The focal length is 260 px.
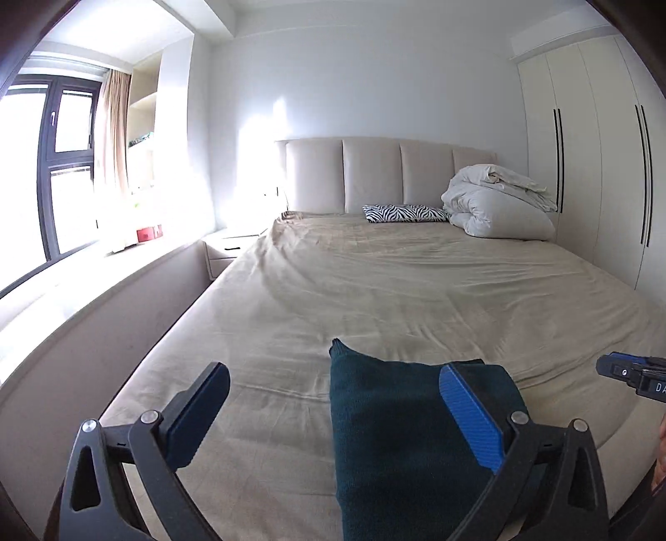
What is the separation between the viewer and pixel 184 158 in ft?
4.91

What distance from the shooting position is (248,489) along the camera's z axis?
0.628 ft

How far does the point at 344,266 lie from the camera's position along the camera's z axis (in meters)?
0.81

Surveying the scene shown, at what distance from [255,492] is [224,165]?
2237 mm

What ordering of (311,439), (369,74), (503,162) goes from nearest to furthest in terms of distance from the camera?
(311,439) → (369,74) → (503,162)

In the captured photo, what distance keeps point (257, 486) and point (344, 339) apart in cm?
29.3

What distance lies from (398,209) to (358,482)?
5.526ft

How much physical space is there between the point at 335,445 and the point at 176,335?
0.41 m

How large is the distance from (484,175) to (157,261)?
1.92m

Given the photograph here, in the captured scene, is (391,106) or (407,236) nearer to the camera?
(407,236)

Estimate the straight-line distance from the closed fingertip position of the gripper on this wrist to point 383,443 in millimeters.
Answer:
144

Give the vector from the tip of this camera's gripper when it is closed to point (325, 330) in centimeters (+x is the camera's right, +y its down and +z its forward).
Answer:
(-1.5, 4.6, 34.7)

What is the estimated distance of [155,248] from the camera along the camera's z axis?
1.42 m

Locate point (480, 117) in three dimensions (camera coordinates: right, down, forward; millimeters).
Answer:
(1346, -1559, 1639)

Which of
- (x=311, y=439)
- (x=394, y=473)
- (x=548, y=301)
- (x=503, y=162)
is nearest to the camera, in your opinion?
(x=394, y=473)

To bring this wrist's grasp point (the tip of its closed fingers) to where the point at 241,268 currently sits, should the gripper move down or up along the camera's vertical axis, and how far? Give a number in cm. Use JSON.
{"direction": "up", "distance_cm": 9.9}

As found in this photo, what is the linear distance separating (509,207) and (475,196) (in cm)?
20.8

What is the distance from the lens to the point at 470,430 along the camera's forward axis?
0.07 m

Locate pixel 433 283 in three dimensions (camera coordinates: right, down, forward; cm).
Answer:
(27.8, -1.1, 66.5)

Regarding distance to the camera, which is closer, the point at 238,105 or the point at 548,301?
the point at 548,301

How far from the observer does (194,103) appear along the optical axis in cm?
139.3

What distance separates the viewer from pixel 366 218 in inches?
69.77

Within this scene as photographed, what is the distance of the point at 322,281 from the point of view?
0.70 metres

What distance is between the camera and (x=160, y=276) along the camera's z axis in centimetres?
124.2

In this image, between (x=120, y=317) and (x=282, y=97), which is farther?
(x=282, y=97)

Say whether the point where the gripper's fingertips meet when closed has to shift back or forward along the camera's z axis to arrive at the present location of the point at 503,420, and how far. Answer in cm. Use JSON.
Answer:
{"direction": "back", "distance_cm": 7.2}

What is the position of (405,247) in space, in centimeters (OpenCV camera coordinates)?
(30.3, -16.9, 102.6)
